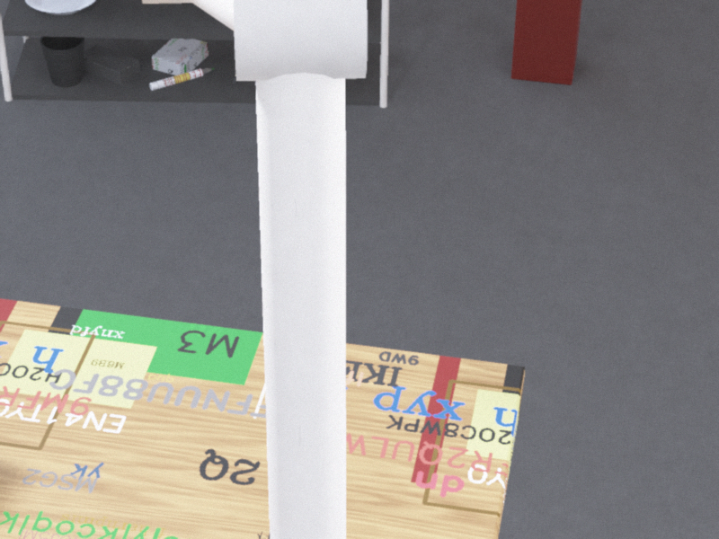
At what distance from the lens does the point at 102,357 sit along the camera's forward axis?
1456mm

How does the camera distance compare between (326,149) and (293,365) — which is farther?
(293,365)

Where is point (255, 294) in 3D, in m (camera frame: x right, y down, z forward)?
(-0.172, 0.041, 2.884)

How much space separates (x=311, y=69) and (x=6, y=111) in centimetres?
263.7

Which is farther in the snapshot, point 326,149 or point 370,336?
point 370,336

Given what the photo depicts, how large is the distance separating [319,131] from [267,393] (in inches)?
6.06

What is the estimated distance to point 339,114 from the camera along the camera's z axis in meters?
0.786

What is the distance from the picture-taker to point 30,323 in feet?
4.887

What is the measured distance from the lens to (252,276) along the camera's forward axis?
2922mm

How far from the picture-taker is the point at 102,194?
10.174 ft

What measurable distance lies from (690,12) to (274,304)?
2.943 metres

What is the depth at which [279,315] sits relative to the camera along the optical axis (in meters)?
0.835

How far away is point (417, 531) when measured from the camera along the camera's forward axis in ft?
4.280

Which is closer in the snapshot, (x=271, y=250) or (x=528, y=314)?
(x=271, y=250)

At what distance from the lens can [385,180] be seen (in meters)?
3.144

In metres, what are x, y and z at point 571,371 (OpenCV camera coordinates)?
(0.333, 0.160, 2.740)

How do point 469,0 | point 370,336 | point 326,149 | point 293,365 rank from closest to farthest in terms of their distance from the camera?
point 326,149 < point 293,365 < point 370,336 < point 469,0

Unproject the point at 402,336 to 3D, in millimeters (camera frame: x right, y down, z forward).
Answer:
(69, 108, 2803)

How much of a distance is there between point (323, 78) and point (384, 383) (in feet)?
2.263

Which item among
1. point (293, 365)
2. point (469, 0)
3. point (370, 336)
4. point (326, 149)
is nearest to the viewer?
point (326, 149)

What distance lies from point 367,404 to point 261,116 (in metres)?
0.653

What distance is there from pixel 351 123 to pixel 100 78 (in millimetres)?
507

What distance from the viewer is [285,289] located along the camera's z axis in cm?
82.5
